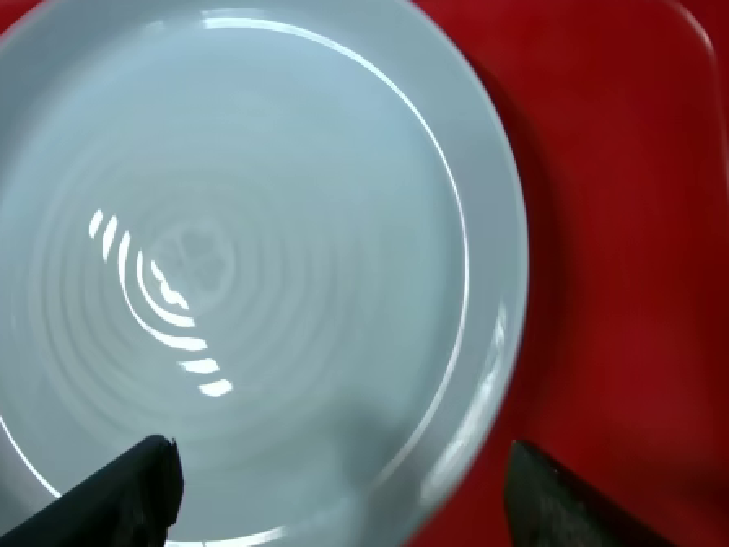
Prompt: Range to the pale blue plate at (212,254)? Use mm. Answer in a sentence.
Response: In camera coordinates, the pale blue plate at (212,254) has a depth of 158 mm.

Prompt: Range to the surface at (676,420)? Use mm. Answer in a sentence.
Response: In camera coordinates, the surface at (676,420) has a depth of 131 mm.

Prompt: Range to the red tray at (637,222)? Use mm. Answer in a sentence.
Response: In camera coordinates, the red tray at (637,222) has a depth of 140 mm.

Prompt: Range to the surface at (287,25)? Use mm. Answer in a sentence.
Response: In camera coordinates, the surface at (287,25) has a depth of 161 mm.

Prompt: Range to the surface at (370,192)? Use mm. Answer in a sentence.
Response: In camera coordinates, the surface at (370,192) has a depth of 152 mm.

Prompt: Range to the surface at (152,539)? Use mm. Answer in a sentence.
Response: In camera coordinates, the surface at (152,539) has a depth of 83 mm.

